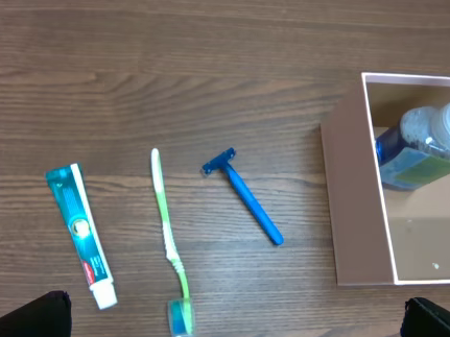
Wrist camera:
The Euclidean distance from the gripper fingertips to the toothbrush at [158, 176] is 27.0cm.
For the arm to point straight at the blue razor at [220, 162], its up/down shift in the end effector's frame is 6.0cm down.
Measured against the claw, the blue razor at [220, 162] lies left.
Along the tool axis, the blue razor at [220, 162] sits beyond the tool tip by 26.2cm.
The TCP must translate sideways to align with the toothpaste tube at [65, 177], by 17.2cm to the left.
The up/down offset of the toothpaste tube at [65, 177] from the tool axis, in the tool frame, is 6.5cm down.
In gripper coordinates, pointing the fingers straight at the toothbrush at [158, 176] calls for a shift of 8.3cm to the left and 7.0cm down.
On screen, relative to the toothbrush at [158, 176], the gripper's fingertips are lower.
